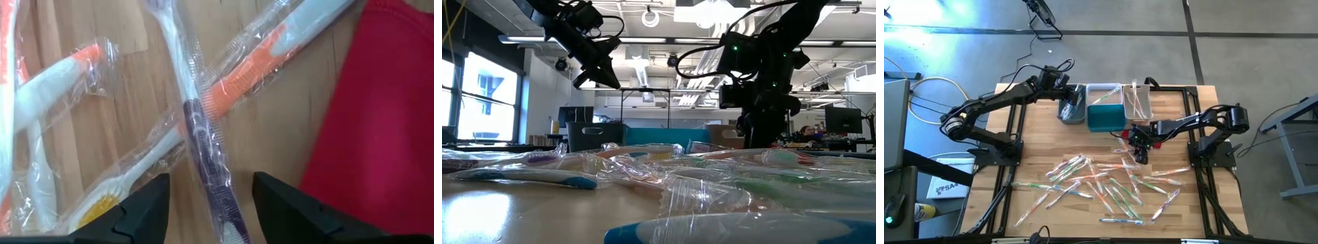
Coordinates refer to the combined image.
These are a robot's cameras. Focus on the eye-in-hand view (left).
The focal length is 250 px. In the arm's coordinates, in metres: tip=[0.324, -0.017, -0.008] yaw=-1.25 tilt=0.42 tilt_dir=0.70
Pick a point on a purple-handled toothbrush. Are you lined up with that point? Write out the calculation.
Purple-handled toothbrush: pixel (207, 164)
Going straight down, the gripper lands at: (216, 180)
Error right in the image ≈ -0.004 m
Error up in the image ≈ 0.008 m
Image right, in the arm's axes = (cos(yaw), sin(yaw)) = (cos(-1.25), sin(-1.25)) = (0.315, -0.949)
Image up, in the arm's axes = (-sin(yaw), cos(yaw)) = (0.949, 0.315)
Move = error right * image right + error up * image up = -0.004 * (0.315, -0.949) + 0.008 * (0.949, 0.315) = (0.006, 0.006) m
New position = tip + move = (0.324, -0.017) + (0.006, 0.006) = (0.330, -0.011) m
Distance to move = sqrt(0.006^2 + 0.006^2) = 0.008 m
Lined up (within 0.02 m)? 0.008 < 0.02, so yes
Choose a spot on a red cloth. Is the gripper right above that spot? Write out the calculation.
Red cloth: pixel (384, 115)
Going straight down, the gripper lands at: (216, 180)
Error right in the image ≈ 0.061 m
Error up in the image ≈ 0.026 m
Image right, in the arm's axes = (cos(yaw), sin(yaw)) = (cos(-1.25), sin(-1.25)) = (0.315, -0.949)
Image up, in the arm's axes = (-sin(yaw), cos(yaw)) = (0.949, 0.315)
Move = error right * image right + error up * image up = 0.061 * (0.315, -0.949) + 0.026 * (0.949, 0.315) = (0.044, -0.050) m
New position = tip + move = (0.324, -0.017) + (0.044, -0.050) = (0.368, -0.067) m
Distance to move = sqrt(0.044^2 + (-0.050)^2) = 0.067 m
Lined up (within 0.02 m)? 0.067 >= 0.02, so no
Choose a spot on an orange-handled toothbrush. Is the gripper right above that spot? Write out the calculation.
Orange-handled toothbrush: pixel (264, 57)
Going straight down, the gripper lands at: (216, 180)
Error right in the image ≈ 0.020 m
Error up in the image ≈ 0.051 m
Image right, in the arm's axes = (cos(yaw), sin(yaw)) = (cos(-1.25), sin(-1.25)) = (0.315, -0.949)
Image up, in the arm's axes = (-sin(yaw), cos(yaw)) = (0.949, 0.315)
Move = error right * image right + error up * image up = 0.020 * (0.315, -0.949) + 0.051 * (0.949, 0.315) = (0.055, -0.003) m
New position = tip + move = (0.324, -0.017) + (0.055, -0.003) = (0.379, -0.020) m
Distance to move = sqrt(0.055^2 + (-0.003)^2) = 0.055 m
Lined up (within 0.02 m)? 0.055 >= 0.02, so no
